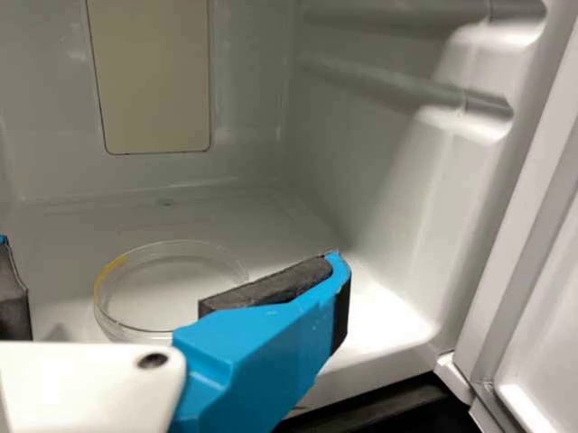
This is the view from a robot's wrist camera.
- Need the farther of the petri dish at (x=153, y=292) and the surface at (x=224, y=242) from the camera.
= surface at (x=224, y=242)
- whether the incubator at (x=387, y=207) is farther from the viewer than the surface at (x=173, y=218)
= no
- Please tell me the depth of the surface at (x=491, y=99) as seen from the camera. Measure in centimeters.
= 20.8
- Estimate depth: the surface at (x=77, y=63). Measure in centimeters.
= 36.4
- Less than 17 centimeters between the lens and the surface at (x=66, y=311)?
= no
- Which one is more distant from the lens: the surface at (x=280, y=200) or the surface at (x=361, y=163)?
= surface at (x=280, y=200)
